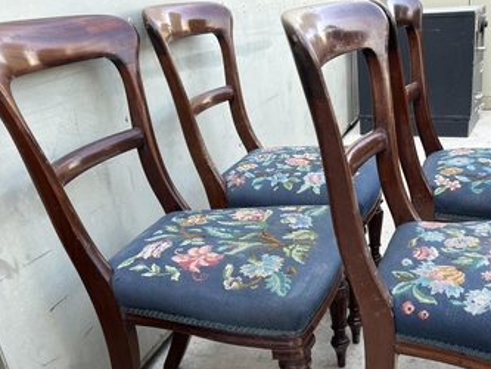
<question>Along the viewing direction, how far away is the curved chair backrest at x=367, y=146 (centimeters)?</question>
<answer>That's 120.5 centimeters.</answer>
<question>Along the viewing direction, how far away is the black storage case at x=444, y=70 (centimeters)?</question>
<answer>That's 320.5 centimeters.</answer>
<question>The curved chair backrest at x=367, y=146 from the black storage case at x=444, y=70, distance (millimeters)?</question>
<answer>Best guess: 2137 millimeters.</answer>
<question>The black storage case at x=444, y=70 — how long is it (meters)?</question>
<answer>I'd put the black storage case at x=444, y=70 at 0.724 meters.</answer>
